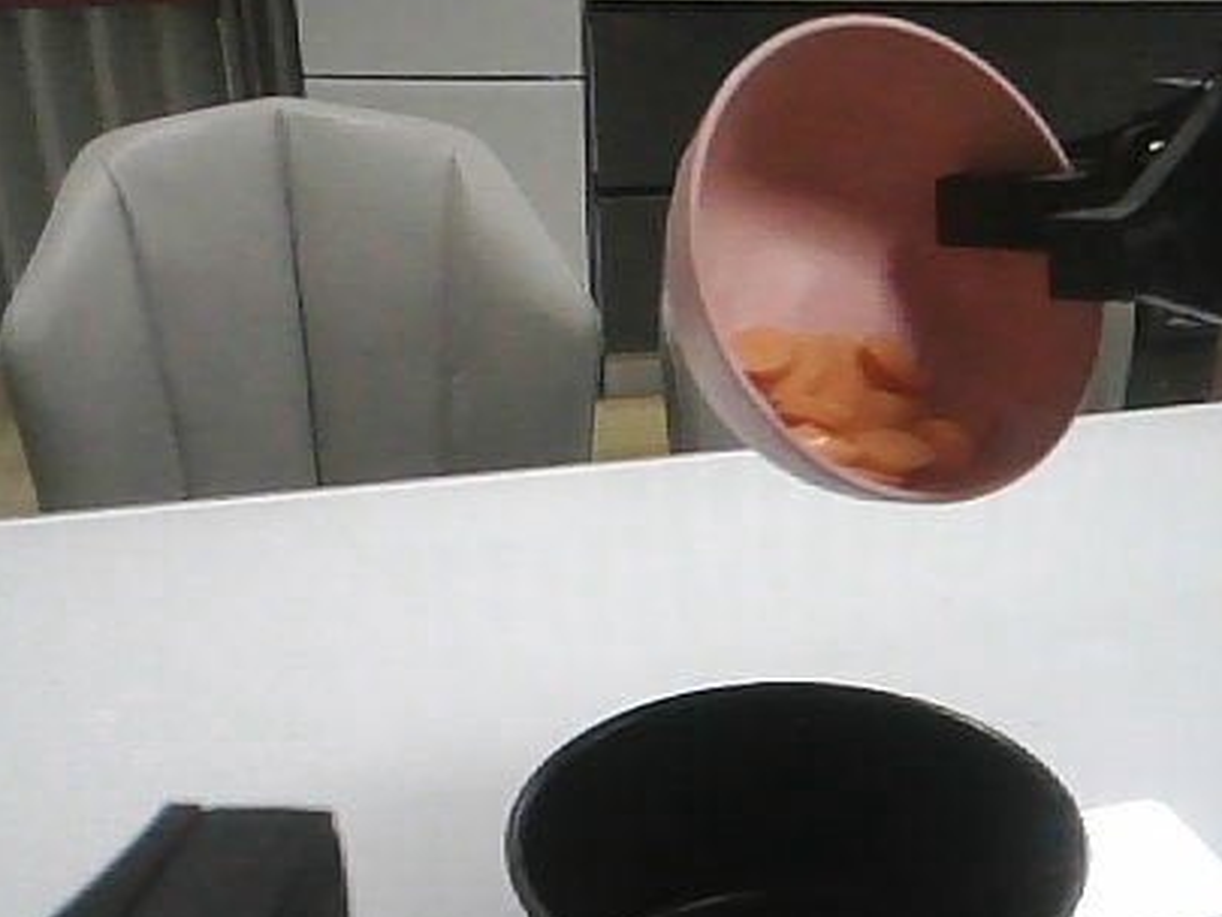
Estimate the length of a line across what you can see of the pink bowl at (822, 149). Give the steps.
True size ≈ 12.9 cm
Edges: (882, 19), (882, 496)
Apparent size = 496 - 19 = 477 px
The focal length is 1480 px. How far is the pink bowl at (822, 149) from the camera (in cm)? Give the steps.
Distance from the camera = focal length * true size / apparent size = 1480 * 12.9 / 477 = 40.0 cm
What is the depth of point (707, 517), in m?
0.889
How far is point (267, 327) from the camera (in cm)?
130.9
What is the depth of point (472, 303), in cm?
131.6
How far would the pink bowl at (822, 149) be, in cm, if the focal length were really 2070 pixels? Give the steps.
Distance from the camera = focal length * true size / apparent size = 2070 * 12.9 / 477 = 56.0 cm
